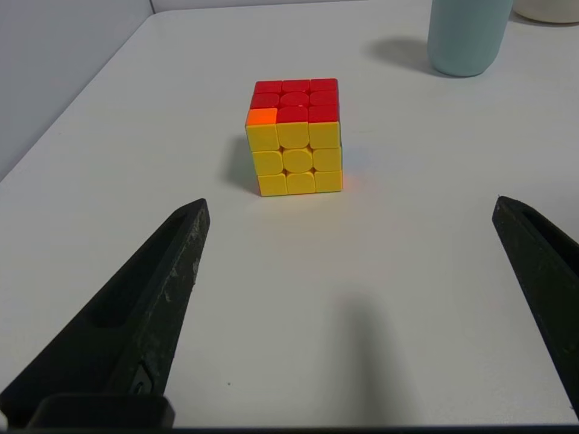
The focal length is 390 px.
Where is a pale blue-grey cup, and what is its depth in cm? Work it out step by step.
Location: (468, 22)
Endpoints: (428, 38), (502, 38)
Size in the image = 502 - 428 = 74 px
Physical size ≈ 6.5 cm
Depth = focal length * physical size / size in the image = 390 * 6.5 / 74 = 34.3 cm
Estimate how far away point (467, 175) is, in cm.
27.0
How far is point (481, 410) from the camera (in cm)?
16.3
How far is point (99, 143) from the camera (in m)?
0.33
